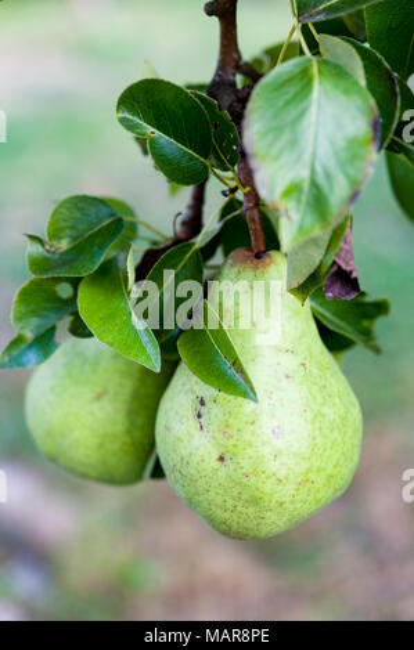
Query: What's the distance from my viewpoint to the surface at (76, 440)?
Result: Depth: 0.558 m.
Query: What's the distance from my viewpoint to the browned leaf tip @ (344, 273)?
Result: Depth: 0.438 m.
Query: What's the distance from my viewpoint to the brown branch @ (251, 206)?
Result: Depth: 0.480 m.
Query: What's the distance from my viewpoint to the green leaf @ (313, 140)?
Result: Depth: 0.359 m.
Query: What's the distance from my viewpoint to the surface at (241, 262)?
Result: Depth: 0.493 m.
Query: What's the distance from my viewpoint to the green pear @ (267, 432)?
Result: Depth: 0.460 m.
